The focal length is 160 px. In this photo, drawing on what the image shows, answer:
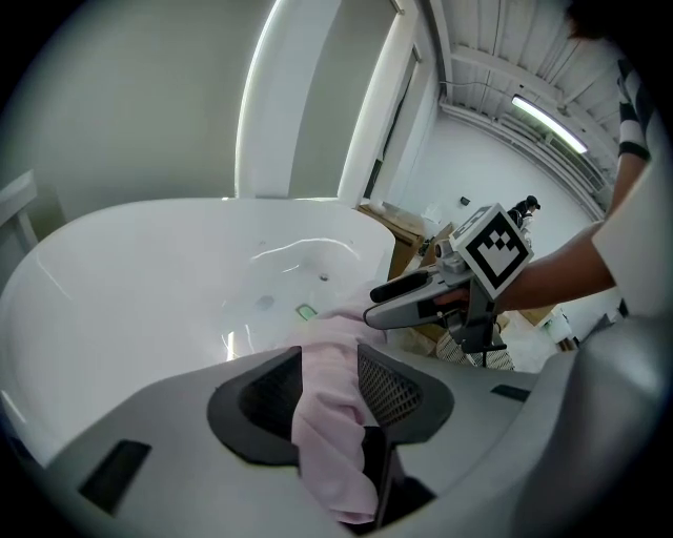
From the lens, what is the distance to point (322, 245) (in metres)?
1.031

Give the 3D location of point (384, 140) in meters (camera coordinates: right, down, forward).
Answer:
(0.668, -1.651, 1.644)

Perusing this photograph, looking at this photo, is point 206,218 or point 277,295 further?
point 277,295

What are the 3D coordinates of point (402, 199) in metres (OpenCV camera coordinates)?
(1.357, -1.357, 2.777)

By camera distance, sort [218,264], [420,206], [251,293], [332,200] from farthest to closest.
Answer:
[420,206] → [332,200] → [251,293] → [218,264]

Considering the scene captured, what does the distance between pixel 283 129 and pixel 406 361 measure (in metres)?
0.882

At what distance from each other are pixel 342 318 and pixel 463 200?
363.3 cm

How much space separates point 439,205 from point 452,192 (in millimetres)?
371

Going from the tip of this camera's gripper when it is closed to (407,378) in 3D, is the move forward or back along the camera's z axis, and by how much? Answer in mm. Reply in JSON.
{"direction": "back", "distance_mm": 49}

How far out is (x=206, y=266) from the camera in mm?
510

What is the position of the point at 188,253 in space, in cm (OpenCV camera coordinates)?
(-49.5, -5.3, 43.6)

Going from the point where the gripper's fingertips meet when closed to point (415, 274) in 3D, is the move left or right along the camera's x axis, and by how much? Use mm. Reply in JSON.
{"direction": "right", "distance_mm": 111}

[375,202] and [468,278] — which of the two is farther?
[375,202]

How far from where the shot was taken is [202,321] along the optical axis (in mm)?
482

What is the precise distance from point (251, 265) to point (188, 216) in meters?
0.354

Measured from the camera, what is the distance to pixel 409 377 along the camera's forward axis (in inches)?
2.37

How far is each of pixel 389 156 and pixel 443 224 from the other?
1933 mm

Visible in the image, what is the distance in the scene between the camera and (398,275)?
1.039m

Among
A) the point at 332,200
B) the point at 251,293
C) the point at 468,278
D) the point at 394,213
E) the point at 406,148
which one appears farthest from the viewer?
the point at 406,148

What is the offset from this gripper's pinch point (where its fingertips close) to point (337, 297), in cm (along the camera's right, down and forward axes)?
(2.0, 11.1, 77.6)

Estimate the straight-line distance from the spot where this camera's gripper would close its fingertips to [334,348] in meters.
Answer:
0.039

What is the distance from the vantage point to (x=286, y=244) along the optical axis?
34.32 inches

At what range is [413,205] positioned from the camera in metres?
2.946

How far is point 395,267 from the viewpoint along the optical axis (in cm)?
102.2

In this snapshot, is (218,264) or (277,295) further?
(277,295)

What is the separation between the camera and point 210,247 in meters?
0.514

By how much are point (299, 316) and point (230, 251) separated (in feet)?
1.388
